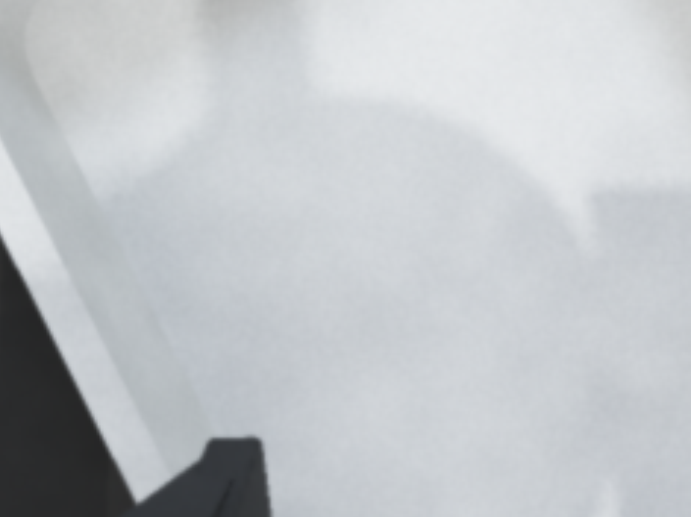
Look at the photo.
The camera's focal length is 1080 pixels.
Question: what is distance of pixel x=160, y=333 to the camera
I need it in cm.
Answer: 16.2

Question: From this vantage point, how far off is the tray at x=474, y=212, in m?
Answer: 0.157

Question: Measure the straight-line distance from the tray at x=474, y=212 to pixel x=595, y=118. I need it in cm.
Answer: 2.2

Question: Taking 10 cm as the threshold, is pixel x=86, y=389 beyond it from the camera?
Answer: Yes.

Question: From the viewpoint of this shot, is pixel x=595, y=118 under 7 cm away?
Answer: No.

